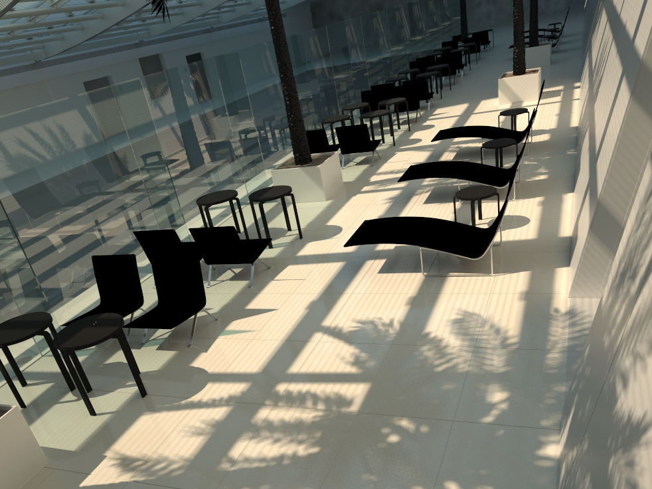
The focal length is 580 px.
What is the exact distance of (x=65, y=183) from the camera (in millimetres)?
7604

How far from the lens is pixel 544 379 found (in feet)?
15.8

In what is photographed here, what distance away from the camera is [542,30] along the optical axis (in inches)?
1121

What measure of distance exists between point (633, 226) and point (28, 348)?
6470mm

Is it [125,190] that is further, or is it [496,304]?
[125,190]

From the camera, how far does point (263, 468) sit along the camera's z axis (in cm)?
437

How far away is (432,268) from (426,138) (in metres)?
7.55

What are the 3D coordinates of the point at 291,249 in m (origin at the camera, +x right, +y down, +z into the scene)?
(-0.52, 0.09, 8.92)

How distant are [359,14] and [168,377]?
44.4 m

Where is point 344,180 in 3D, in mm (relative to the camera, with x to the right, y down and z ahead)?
(368, -1251, 12110)

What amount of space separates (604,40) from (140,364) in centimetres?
949

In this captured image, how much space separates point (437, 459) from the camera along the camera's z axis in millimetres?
4125

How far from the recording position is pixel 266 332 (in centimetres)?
653

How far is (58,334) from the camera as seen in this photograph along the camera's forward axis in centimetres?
562

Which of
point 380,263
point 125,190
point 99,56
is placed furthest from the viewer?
point 99,56

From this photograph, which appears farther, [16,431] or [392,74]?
[392,74]

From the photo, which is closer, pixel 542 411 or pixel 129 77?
pixel 542 411

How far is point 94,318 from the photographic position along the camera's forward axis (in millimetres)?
5814

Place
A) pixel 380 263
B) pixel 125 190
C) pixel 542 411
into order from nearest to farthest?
pixel 542 411, pixel 380 263, pixel 125 190

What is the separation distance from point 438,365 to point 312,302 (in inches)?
85.8

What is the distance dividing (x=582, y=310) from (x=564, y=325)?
350 millimetres

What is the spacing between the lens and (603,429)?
9.18 feet

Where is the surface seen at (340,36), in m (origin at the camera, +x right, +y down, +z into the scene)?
(0.36, -5.15, 15.79)
